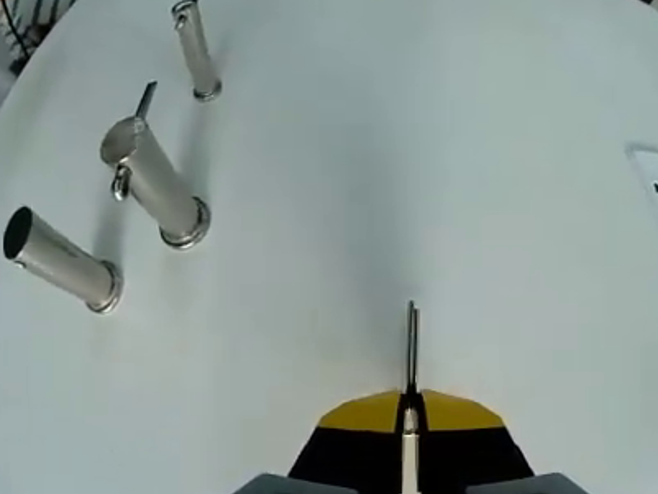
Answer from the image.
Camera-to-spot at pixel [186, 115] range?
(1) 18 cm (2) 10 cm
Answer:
1
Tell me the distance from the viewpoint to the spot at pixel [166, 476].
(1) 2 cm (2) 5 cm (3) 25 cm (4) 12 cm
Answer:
4
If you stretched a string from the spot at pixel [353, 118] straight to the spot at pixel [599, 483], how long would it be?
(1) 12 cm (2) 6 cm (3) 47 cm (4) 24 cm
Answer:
4
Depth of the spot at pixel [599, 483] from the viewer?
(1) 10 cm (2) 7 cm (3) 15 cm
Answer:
1
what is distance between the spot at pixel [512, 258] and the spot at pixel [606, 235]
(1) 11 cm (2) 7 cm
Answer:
2
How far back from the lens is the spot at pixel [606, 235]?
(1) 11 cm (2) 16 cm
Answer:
2
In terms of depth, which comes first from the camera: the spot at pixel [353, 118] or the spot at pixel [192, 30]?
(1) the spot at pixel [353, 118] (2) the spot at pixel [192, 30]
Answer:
2
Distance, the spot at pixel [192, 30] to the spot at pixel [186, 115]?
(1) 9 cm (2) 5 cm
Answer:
2
